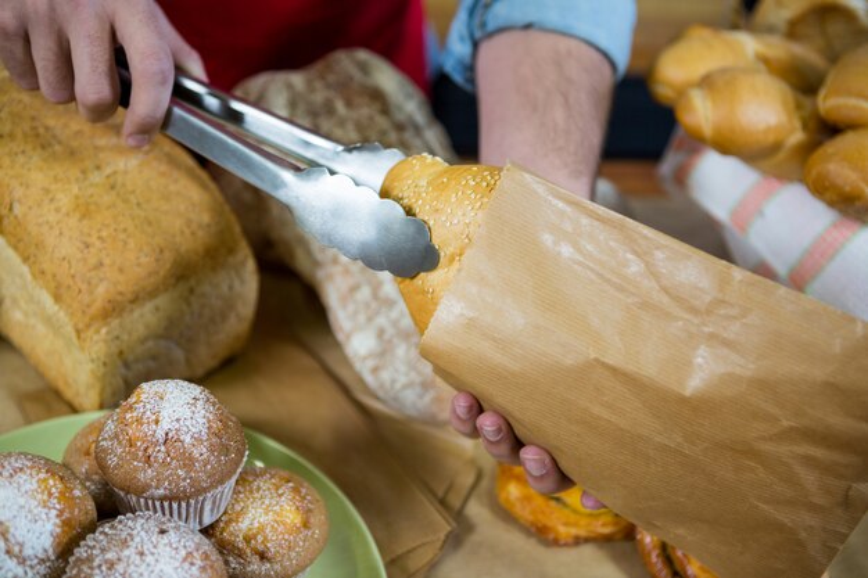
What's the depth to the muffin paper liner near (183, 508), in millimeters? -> approximately 565 millimeters
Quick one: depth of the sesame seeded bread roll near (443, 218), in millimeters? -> approximately 584 millimeters
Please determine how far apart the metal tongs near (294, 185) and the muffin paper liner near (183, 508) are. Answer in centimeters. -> approximately 17.1 centimeters
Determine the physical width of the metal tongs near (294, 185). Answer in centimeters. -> approximately 3.9 centimeters
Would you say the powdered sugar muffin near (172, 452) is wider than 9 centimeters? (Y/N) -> N
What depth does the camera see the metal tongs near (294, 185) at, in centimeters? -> approximately 59.7 centimeters
